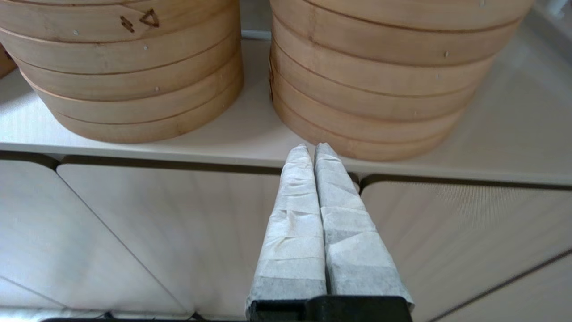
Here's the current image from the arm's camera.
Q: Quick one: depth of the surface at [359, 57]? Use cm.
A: around 21.3 cm
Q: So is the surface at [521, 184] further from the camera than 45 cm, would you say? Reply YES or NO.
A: NO
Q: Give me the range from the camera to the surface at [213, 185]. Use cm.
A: around 32.1 cm
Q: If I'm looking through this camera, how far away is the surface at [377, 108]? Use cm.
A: around 23.3 cm
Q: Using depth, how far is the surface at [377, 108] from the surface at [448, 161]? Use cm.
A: around 10.9 cm
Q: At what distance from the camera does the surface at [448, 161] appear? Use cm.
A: around 28.4 cm
